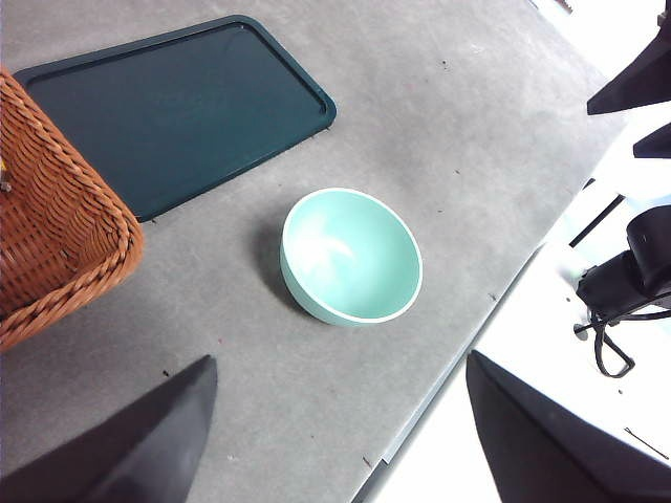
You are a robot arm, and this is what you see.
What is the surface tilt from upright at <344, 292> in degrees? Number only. 73
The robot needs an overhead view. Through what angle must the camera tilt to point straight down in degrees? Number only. 37
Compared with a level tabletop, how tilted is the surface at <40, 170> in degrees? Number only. 67
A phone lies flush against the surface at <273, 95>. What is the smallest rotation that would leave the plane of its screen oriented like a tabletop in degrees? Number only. 0
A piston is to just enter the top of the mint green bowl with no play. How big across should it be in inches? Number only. 4.5
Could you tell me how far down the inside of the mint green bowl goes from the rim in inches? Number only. 2.2
